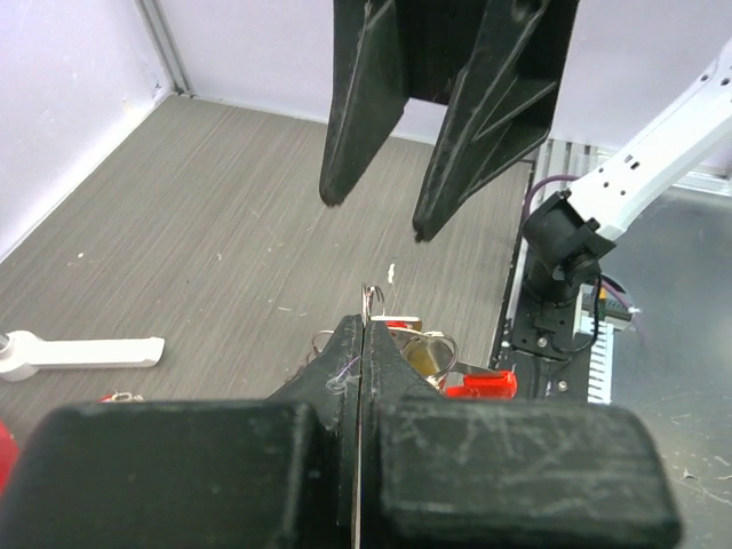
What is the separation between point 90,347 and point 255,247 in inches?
9.51

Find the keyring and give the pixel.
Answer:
(370, 300)

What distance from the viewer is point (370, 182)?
2.343 ft

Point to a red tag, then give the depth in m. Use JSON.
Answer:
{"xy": [480, 383], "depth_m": 0.173}

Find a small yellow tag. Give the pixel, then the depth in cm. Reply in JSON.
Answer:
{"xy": [426, 361], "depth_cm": 15.5}

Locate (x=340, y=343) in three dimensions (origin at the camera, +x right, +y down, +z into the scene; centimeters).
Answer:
(-0.7, 1.8, 11.9)

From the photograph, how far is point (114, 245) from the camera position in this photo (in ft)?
2.162

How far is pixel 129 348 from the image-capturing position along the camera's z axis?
537 mm

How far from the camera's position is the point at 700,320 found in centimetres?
55.0

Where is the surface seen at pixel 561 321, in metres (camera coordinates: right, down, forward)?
(0.239, 0.056, 0.548)

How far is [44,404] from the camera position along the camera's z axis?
20.55 inches

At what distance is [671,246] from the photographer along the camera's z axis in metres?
0.618

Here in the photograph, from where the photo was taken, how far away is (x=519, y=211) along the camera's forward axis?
0.670 metres

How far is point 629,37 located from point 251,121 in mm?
609

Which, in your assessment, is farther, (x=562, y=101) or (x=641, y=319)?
(x=562, y=101)

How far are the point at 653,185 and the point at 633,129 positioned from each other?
0.339 metres

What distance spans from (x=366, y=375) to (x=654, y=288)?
61.4 cm

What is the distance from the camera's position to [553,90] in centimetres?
17.3

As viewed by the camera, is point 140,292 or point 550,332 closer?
point 550,332
